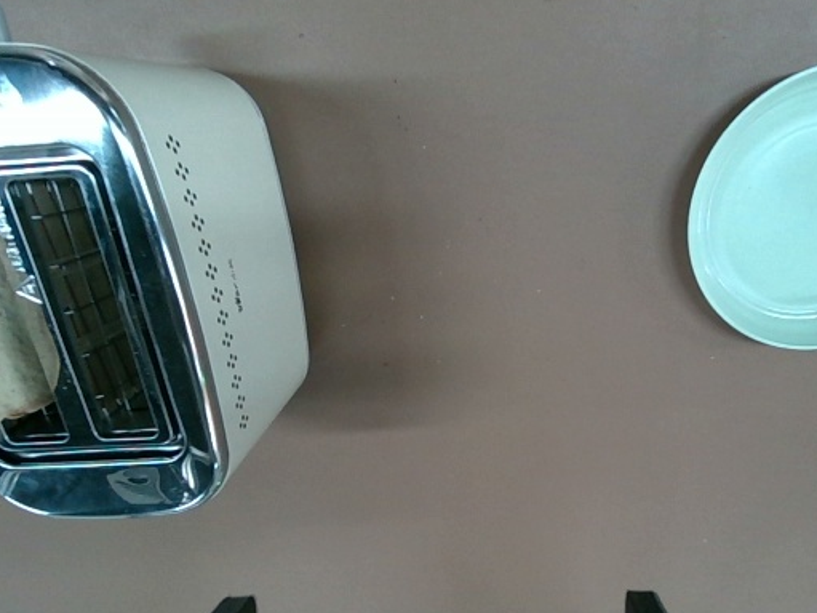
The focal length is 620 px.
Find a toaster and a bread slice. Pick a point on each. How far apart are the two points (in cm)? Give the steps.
Toaster: at (122, 175), depth ≈ 28.6 cm
Bread slice: at (11, 351), depth ≈ 32.3 cm
Offset in the image plane ≈ 11.4 cm
Depth offset = 32.3 - 28.6 = 3.7 cm
Straight-line distance = √(offset in the image plane² + depth offset²) = √(11.4² + 3.7²) = 12.0 cm
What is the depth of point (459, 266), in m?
0.481
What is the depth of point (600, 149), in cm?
44.3
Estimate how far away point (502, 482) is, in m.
0.558
